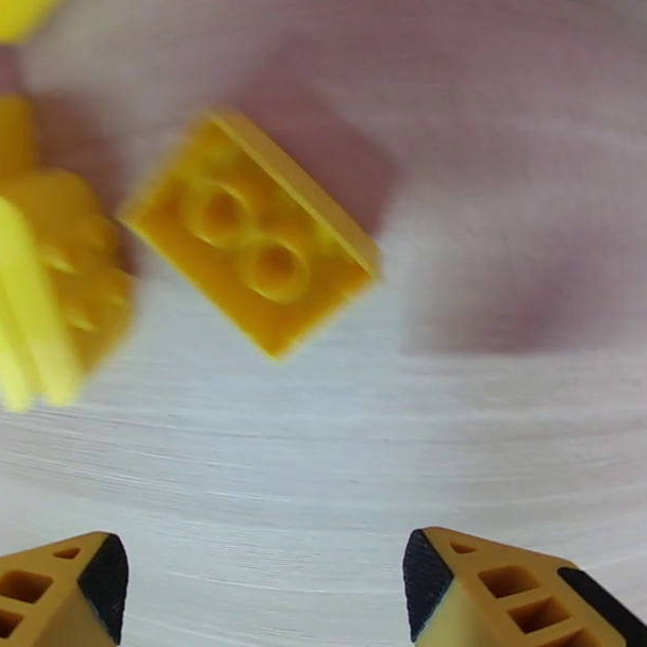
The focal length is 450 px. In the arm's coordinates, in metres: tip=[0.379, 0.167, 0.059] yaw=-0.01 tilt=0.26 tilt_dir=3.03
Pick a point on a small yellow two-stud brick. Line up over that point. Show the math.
Small yellow two-stud brick: pixel (251, 249)
Going straight down, the gripper lands at: (310, 425)
Gap right in the picture ≈ -0.011 m
Gap up in the picture ≈ 0.060 m
Picture right, in the arm's axes = (cos(yaw), sin(yaw)) = (cos(-0.01), sin(-0.01)) = (1.000, -0.010)
Picture up, in the arm's axes = (-sin(yaw), cos(yaw)) = (0.010, 1.000)
Move = gap right · picture right + gap up · picture up = -0.011 · (1.000, -0.010) + 0.060 · (0.010, 1.000) = (-0.010, 0.060) m
Target = tip + move = (0.379, 0.167) + (-0.010, 0.060) = (0.369, 0.227) m
Distance to move = √((-0.010)² + 0.060²) = 0.061 m
Lined up already (within 0.02 m)? 0.061 ≥ 0.02, so no
